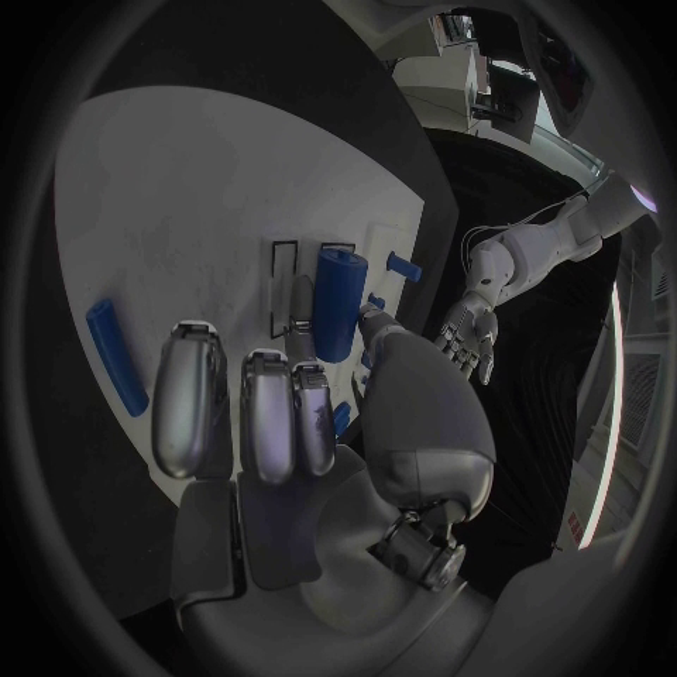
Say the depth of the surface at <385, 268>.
~23.6 cm
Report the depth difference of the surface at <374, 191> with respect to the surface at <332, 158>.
~4.9 cm
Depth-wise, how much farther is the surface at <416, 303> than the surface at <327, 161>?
~32.8 cm
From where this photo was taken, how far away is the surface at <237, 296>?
~11.0 cm
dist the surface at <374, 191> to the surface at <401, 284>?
~16.1 cm
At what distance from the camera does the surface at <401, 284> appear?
~30.6 cm
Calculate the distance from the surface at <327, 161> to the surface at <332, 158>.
~0.5 cm
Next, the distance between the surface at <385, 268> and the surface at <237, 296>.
~18.8 cm
